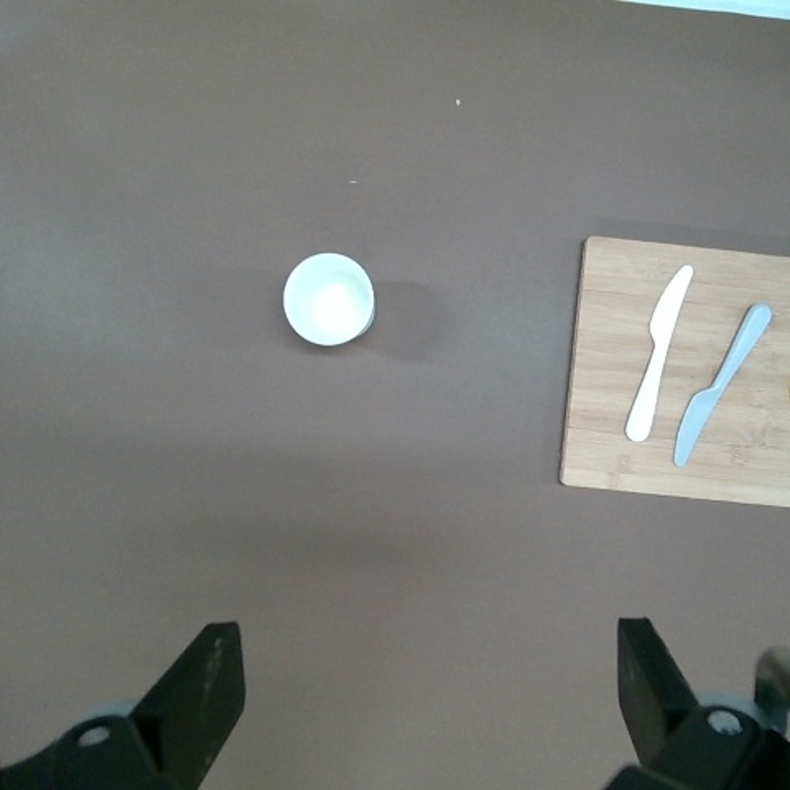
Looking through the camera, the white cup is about 58 cm away.
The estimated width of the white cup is 8 cm.
